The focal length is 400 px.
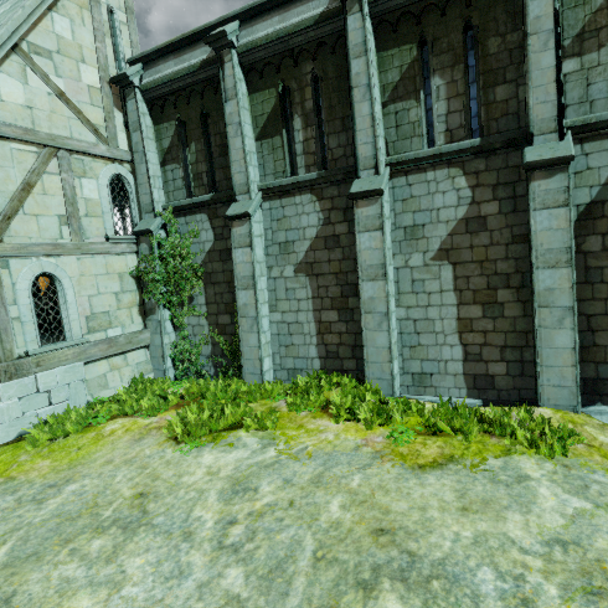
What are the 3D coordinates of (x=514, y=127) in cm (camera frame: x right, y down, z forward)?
(442, -371, 794)

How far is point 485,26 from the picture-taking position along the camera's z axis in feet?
26.0

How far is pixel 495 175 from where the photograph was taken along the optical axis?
815 centimetres

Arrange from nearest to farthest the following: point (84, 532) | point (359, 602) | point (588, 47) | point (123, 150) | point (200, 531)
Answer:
point (359, 602) → point (200, 531) → point (84, 532) → point (588, 47) → point (123, 150)

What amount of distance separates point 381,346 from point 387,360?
0.35 m

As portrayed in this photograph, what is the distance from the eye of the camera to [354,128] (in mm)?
9231

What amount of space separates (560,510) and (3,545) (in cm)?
759

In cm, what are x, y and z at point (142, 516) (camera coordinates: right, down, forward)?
(-242, 322, 627)

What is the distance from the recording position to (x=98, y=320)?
473 inches

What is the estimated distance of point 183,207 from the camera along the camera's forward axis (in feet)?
41.6

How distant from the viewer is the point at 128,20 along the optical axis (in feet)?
43.4

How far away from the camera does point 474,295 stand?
8498 millimetres

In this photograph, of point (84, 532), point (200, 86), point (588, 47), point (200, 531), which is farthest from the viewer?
point (200, 86)

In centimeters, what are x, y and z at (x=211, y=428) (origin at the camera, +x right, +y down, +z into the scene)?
(-188, 260, 849)

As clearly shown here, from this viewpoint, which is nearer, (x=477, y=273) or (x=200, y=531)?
(x=200, y=531)

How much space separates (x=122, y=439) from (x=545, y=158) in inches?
405

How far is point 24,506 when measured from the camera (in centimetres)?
712

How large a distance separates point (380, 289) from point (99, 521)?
21.8ft

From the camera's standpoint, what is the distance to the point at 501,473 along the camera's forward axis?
17.6 ft

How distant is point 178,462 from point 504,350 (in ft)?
22.8

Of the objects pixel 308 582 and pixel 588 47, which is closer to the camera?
pixel 308 582

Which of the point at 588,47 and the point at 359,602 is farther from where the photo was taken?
the point at 588,47

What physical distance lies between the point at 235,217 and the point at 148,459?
6205 millimetres
